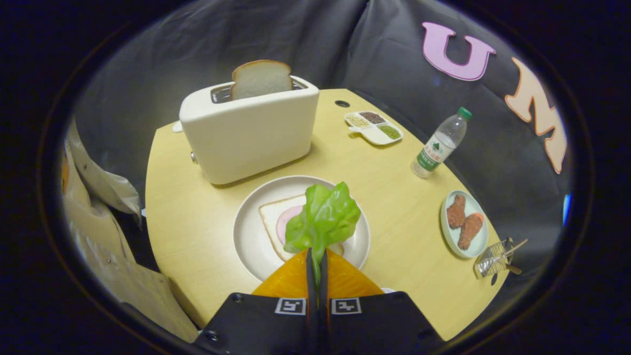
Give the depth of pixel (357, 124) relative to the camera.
0.45 m.

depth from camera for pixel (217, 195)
0.27 m.

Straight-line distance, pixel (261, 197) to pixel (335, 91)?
0.61 m.

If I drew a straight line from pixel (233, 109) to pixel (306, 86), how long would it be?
0.12 m.

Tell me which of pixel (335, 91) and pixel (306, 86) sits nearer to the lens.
Pixel (306, 86).

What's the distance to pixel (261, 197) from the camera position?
0.26 m.

